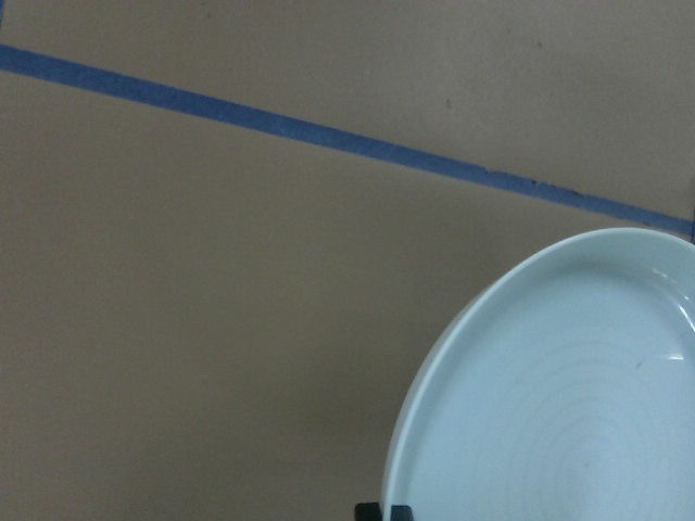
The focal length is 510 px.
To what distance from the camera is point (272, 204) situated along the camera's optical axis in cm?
23.4

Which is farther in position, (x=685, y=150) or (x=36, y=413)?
(x=685, y=150)

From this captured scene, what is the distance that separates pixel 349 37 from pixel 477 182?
0.323ft

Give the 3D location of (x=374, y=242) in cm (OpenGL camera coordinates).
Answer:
(1.3, 1.4, -25.2)

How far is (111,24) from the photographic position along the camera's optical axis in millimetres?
211

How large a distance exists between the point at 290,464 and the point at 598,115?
0.856 feet

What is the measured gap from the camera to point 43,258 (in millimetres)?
202

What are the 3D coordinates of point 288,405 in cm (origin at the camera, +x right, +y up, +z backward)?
(-2.7, -6.3, -23.7)

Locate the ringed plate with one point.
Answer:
[565,402]

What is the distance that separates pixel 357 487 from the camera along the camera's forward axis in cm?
24.9

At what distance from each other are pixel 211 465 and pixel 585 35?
309 mm

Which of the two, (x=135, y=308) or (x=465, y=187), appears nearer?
(x=135, y=308)

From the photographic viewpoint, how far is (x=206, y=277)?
0.736 ft

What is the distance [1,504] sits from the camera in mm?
197

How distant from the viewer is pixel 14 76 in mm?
199

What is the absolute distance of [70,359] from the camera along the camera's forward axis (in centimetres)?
20.5

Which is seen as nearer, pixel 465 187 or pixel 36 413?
pixel 36 413
